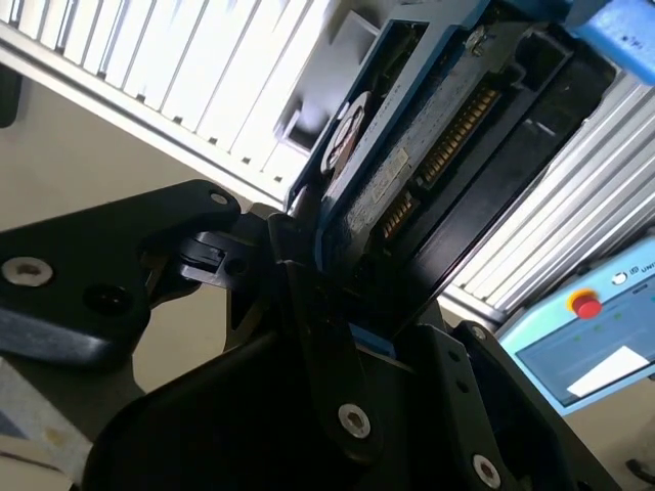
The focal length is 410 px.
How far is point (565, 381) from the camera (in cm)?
57.1
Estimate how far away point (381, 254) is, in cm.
11.1
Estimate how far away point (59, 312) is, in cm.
6.2
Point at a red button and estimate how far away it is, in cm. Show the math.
Pixel: (587, 307)
Endpoints: (577, 297), (595, 315)
Span in the image = sqrt((595 - 577)^2 + (315 - 297)^2) = 25 px
Real span ≈ 2.9 cm
Depth = focal length * real span / span in the image = 410 * 2.9 / 25 = 47.6 cm
